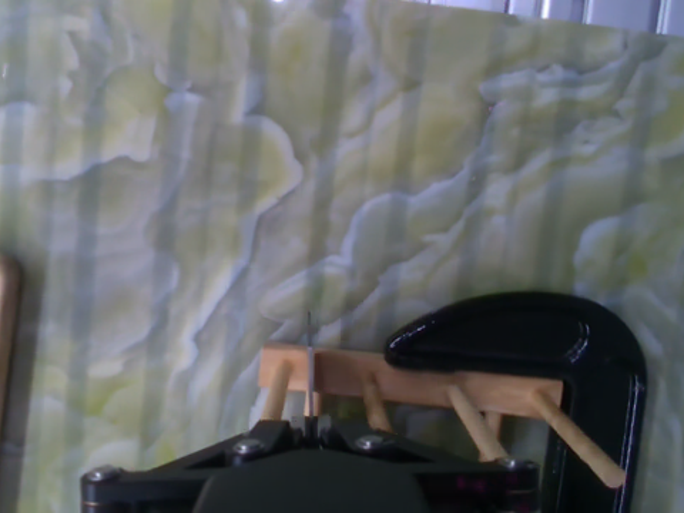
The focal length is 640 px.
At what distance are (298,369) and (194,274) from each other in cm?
7.4

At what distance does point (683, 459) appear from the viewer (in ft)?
1.19

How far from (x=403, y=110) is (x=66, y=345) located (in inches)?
8.48

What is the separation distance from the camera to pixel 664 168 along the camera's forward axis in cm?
34.1

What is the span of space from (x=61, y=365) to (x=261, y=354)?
10.6cm

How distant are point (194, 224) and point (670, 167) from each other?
24.9 centimetres

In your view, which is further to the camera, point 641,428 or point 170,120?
point 641,428

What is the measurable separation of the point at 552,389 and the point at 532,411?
0.051ft

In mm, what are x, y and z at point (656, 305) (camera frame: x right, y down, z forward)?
(167, 26, 350)

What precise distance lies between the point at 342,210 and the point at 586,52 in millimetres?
147

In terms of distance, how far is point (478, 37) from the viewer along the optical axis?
1.075ft

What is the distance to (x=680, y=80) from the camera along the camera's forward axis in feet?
1.10

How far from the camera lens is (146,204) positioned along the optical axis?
33.0cm

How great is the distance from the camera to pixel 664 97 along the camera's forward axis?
336 millimetres

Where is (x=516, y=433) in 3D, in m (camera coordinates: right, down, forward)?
(0.095, 0.097, 0.356)

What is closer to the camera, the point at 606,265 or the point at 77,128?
the point at 77,128

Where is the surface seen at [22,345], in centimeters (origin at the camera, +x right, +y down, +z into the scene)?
(-16.9, 4.7, 33.6)

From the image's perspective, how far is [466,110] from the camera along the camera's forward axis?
33.2 centimetres

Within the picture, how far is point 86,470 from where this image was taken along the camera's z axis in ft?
1.14

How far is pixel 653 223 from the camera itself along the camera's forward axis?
13.56 inches
